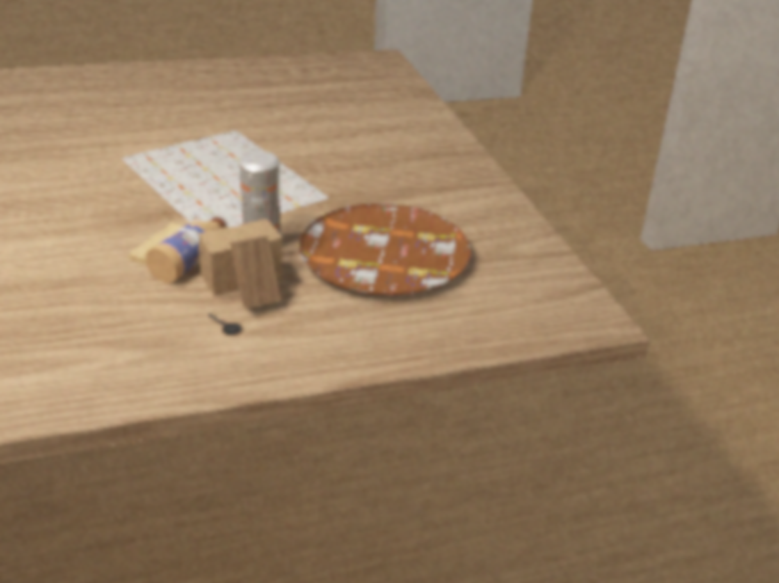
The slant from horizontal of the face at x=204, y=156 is 0 degrees.
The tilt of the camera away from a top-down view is 56 degrees.
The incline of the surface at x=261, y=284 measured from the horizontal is 62 degrees.
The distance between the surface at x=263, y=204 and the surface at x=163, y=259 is 0.150 m.
